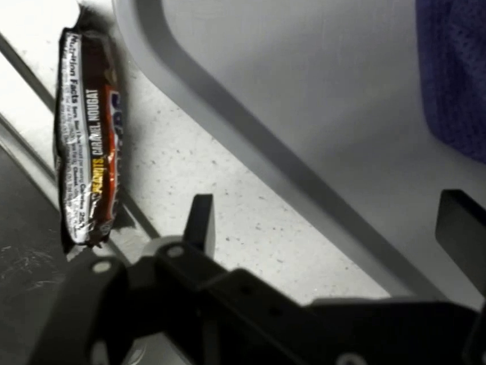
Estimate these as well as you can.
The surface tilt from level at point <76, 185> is 17 deg.
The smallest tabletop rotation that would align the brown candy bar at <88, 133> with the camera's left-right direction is 83 deg.
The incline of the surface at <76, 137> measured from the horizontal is 18 deg.
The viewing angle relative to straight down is 26 deg.
